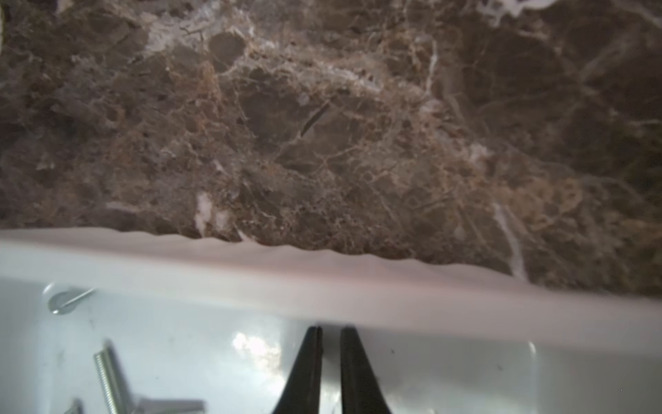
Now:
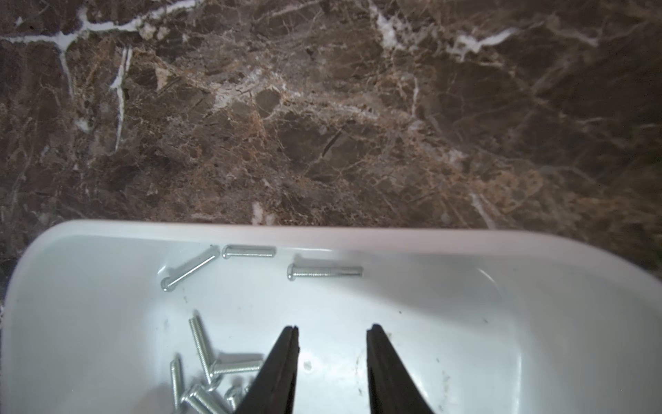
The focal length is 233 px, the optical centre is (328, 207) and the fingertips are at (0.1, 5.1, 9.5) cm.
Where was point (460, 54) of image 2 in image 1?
[495, 16]
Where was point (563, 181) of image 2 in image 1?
[607, 196]
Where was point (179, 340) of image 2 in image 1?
[80, 380]
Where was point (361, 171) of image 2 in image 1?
[353, 162]
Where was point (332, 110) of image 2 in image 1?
[318, 73]
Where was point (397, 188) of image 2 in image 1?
[400, 188]
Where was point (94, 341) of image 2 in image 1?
out of view
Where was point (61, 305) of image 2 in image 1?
out of view
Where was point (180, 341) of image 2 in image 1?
[82, 382]
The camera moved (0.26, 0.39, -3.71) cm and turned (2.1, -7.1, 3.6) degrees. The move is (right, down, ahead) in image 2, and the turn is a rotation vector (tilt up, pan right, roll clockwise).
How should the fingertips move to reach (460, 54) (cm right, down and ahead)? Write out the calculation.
In image 1: (495, 16)
Lens distortion: small
With the camera's turn undone = (495, 16) rotated by (-2.1, 7.1, -3.6) degrees = (523, 0)
Shift in x = 523 - 460 = 63 px
Pixels from centre = 523 - 328 = 195 px
Depth = (focal length * move right - pixels from centre * move ahead) / shift = (233 * 0.26 - 195 * (-3.71)) / 63 = (60.58 - (-723.45)) / 63 = 784.03 / 63 = 12.4 cm
Right of the camera ~ 7.1 cm
Down from the camera ~ -7.6 cm
From the fingertips = (right, down, depth) - fingertips = (7.1, -7.6, 12.4) - (0.1, 5.1, 9.5) = (7.0, -12.7, 2.9) cm
Would the fingertips close on that exact spot? no
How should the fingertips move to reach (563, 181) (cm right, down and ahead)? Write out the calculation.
In image 1: (607, 196)
Lens distortion: small
With the camera's turn undone = (607, 196) rotated by (-2.1, 7.1, -3.6) degrees = (688, 182)
Shift in x = 688 - 563 = 125 px
Pixels from centre = 688 - 328 = 360 px
Depth = (focal length * move right - pixels from centre * move ahead) / shift = (233 * 0.26 - 360 * (-3.71)) / 125 = (60.58 - (-1335.6)) / 125 = 1396.18 / 125 = 11.2 cm
Right of the camera = (x - centre x) * depth / focal length = (563 - 328) * 11.2 / 233 = 11.3 cm
Down from the camera = (y - centre y) * depth / focal length = (181 - 207) * 11.2 / 233 = -1.2 cm
From the fingertips = (right, down, depth) - fingertips = (11.3, -1.2, 11.2) - (0.1, 5.1, 9.5) = (11.2, -6.3, 1.7) cm
Would the fingertips close on that exact spot? no
